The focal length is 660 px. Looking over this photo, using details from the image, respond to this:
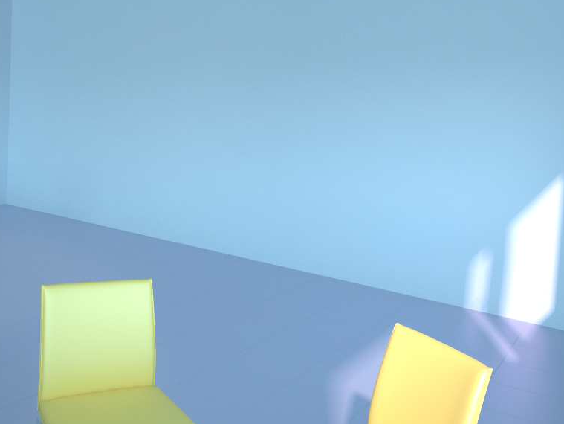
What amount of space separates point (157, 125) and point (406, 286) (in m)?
2.74

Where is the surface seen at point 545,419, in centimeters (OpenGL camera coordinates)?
(117, -92, -300)

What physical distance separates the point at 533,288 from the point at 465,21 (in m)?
1.92

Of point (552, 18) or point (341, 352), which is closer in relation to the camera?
point (341, 352)

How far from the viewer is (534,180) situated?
4452 millimetres

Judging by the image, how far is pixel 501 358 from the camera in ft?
12.3

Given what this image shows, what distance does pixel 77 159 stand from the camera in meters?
6.68

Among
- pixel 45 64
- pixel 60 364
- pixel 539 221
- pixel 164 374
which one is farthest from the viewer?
pixel 45 64

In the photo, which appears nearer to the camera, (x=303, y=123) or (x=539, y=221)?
(x=539, y=221)

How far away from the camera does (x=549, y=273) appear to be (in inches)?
173

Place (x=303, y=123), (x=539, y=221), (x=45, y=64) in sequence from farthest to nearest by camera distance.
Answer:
(x=45, y=64), (x=303, y=123), (x=539, y=221)

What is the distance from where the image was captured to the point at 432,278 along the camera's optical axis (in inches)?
189

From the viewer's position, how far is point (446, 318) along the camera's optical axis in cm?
441

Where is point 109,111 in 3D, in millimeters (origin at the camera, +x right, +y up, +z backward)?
(-1688, 978, -6384)

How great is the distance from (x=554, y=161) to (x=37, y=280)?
3566mm

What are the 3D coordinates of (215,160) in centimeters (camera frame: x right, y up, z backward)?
(-59, 45, -575)

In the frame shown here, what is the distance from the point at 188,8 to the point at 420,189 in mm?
2698

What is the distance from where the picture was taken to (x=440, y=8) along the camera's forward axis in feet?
15.7

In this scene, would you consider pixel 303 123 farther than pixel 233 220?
No

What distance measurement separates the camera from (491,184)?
458cm

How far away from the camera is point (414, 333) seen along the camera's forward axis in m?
1.82

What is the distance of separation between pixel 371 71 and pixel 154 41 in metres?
2.18

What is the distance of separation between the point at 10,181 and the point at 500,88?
5.34 meters
